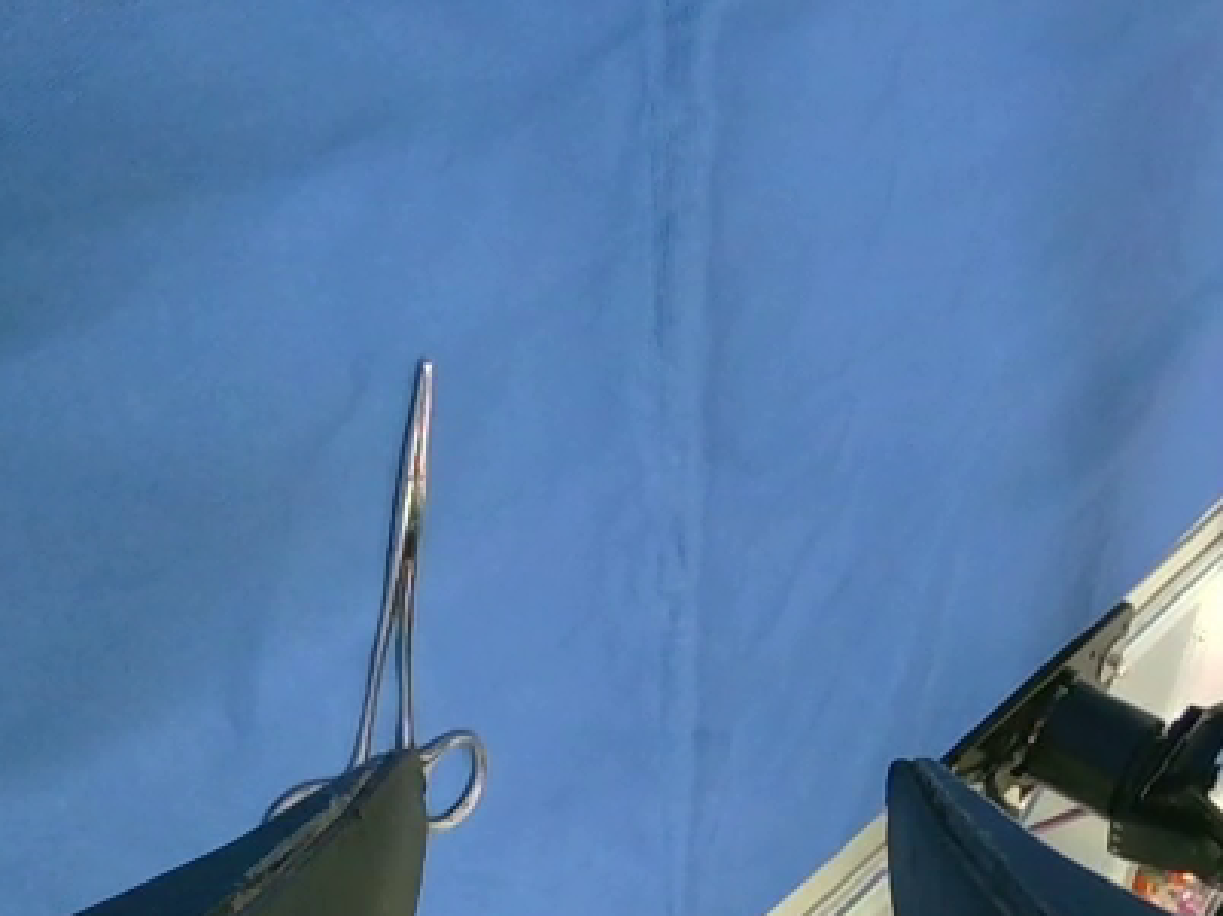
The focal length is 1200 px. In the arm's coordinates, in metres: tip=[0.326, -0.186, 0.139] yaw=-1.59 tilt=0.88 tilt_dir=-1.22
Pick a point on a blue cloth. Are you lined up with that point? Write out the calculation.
Blue cloth: pixel (838, 248)
Going straight down, the gripper lands at: (179, 480)
Gap right in the image ≈ 0.198 m
Gap up in the image ≈ 0.000 m
Image right, in the arm's axes = (cos(yaw), sin(yaw)) = (cos(-1.59), sin(-1.59)) = (-0.019, -1.000)
Image up, in the arm's axes = (-sin(yaw), cos(yaw)) = (1.000, -0.019)
Move = gap right * image right + gap up * image up = 0.198 * (-0.019, -1.000) + 0.000 * (1.000, -0.019) = (-0.004, -0.198) m
New position = tip + move = (0.326, -0.186) + (-0.004, -0.198) = (0.322, -0.384) m
Length of the move = sqrt((-0.004)^2 + (-0.198)^2) = 0.198 m
Lined up (within 0.02 m)? 0.198 >= 0.02, so no
